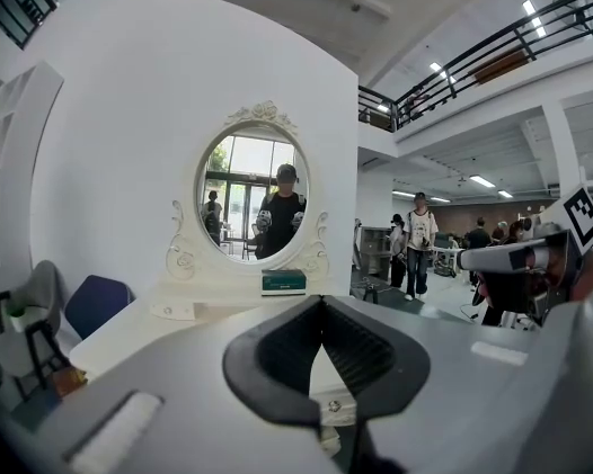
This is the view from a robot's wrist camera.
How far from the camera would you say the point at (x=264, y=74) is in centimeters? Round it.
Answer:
56
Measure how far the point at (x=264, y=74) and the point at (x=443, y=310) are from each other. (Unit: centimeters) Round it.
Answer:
345
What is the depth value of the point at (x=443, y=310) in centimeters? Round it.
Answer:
203
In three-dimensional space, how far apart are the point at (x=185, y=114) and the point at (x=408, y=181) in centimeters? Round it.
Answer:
543
